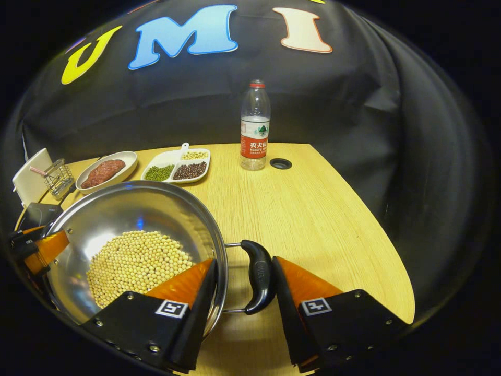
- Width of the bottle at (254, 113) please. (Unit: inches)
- about 2.3 inches
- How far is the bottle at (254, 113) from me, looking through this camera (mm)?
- about 297 millimeters
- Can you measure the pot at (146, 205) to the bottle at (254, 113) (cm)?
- about 27.0 centimeters
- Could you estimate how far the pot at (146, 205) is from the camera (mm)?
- about 214 millimeters
